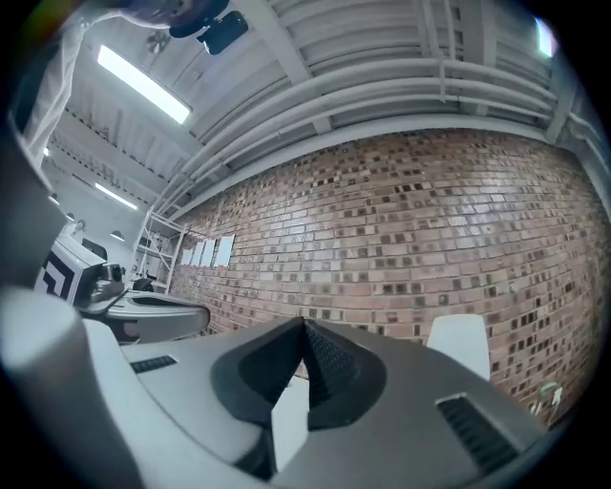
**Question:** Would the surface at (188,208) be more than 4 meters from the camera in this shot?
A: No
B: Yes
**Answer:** A: No

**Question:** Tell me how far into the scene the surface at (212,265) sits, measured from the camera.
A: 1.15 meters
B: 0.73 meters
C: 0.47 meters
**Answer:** A: 1.15 meters

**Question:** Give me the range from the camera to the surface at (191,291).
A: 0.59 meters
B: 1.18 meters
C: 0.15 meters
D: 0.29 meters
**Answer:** B: 1.18 meters

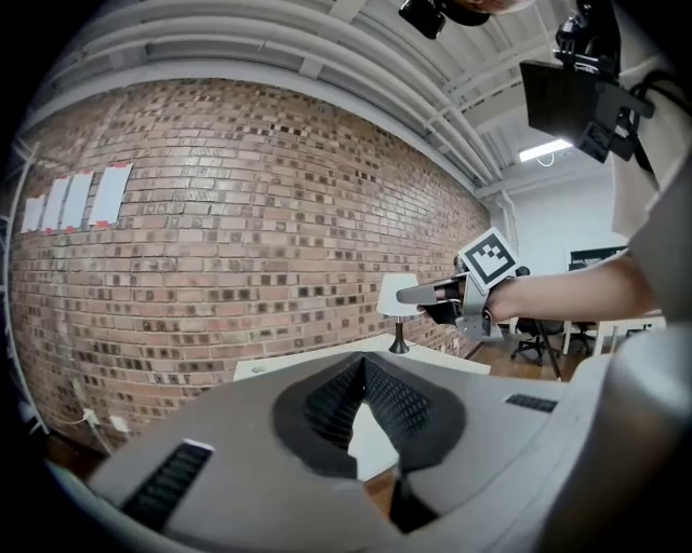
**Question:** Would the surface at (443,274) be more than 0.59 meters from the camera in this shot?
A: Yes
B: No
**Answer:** A: Yes

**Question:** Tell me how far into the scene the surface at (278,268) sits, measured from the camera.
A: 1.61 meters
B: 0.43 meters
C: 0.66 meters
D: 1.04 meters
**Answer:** C: 0.66 meters

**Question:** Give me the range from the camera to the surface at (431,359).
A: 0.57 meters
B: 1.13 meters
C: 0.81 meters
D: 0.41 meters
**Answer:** A: 0.57 meters

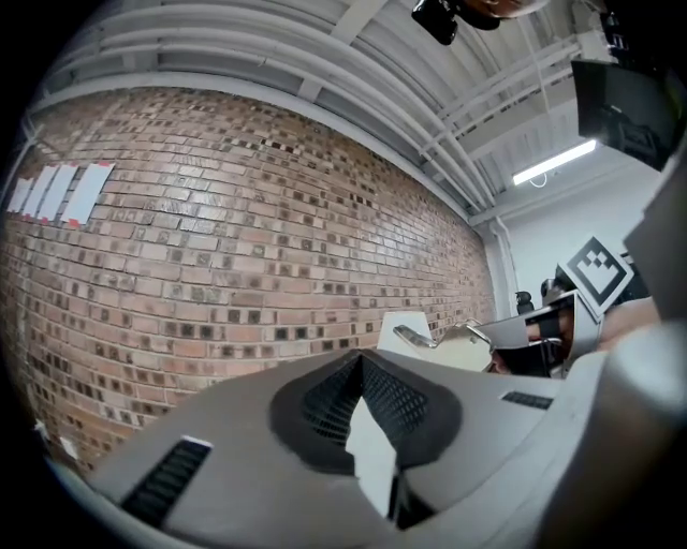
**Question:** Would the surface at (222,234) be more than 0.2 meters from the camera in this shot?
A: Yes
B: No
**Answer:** A: Yes

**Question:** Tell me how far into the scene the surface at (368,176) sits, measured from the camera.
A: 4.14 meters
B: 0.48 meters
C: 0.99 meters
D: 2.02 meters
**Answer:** C: 0.99 meters

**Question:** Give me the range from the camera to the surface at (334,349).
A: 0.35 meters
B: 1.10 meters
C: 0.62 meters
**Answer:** C: 0.62 meters

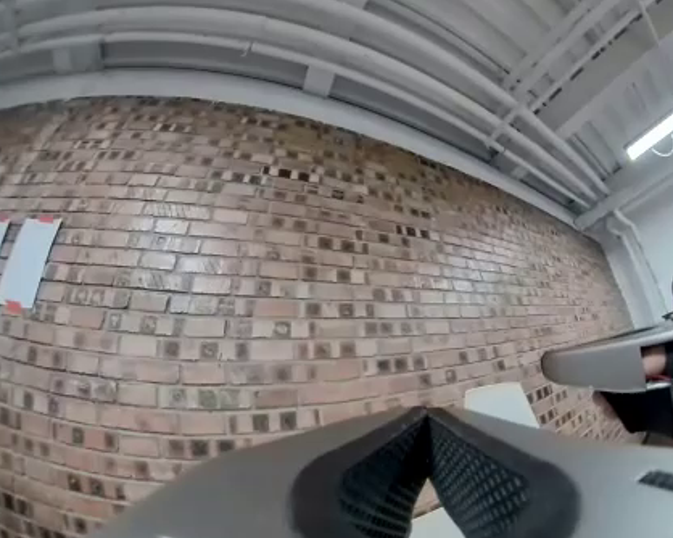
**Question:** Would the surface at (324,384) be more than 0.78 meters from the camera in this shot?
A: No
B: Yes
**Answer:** A: No

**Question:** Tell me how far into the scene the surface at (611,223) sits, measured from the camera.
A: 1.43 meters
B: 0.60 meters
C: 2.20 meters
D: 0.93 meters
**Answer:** A: 1.43 meters

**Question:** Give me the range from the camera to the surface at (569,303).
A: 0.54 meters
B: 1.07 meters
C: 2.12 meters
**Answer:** B: 1.07 meters

